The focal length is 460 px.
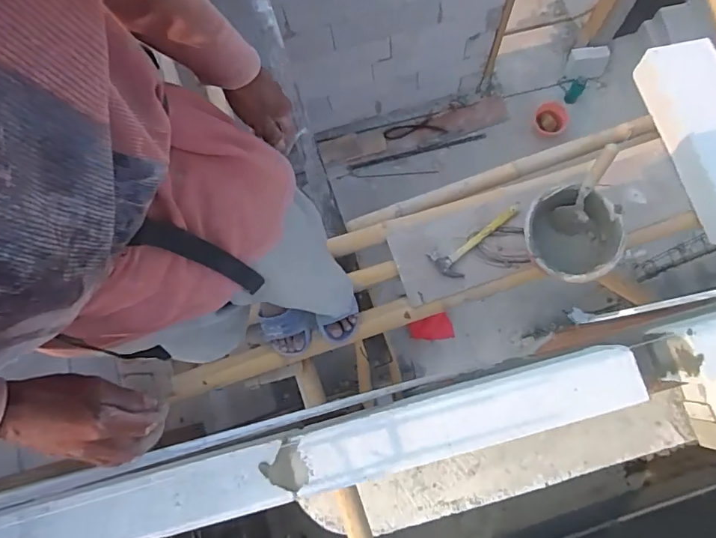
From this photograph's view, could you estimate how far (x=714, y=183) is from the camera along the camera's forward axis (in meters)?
1.14

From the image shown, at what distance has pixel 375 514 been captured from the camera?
2586 millimetres

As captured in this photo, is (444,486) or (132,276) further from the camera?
(444,486)

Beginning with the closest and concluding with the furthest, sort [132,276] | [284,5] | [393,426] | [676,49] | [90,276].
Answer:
[90,276] → [132,276] → [393,426] → [676,49] → [284,5]

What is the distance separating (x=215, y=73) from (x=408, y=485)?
262.3cm

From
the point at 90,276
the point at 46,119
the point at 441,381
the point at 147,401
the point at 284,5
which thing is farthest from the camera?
the point at 284,5

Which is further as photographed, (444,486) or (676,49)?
(444,486)

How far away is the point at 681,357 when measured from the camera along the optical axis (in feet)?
2.44

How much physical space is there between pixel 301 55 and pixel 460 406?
2.15 meters

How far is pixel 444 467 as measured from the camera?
8.812 ft

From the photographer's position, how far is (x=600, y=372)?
2.391ft

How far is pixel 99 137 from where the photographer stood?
24.7cm

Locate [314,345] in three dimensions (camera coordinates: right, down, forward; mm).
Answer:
(-110, 200, 1229)

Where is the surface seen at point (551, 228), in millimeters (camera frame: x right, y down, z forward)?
(513, -106, 1185)

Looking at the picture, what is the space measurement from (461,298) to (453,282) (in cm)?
5.7

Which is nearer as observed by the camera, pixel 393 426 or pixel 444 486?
pixel 393 426

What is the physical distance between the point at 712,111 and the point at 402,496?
2.34 metres

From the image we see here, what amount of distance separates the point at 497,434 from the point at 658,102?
112.3cm

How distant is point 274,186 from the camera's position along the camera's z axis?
1.778 feet

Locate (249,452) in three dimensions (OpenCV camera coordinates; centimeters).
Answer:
(-17.3, 29.6, 76.7)

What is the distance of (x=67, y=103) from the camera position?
8.75 inches

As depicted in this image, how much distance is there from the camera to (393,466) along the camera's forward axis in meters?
0.74

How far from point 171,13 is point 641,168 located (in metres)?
1.28
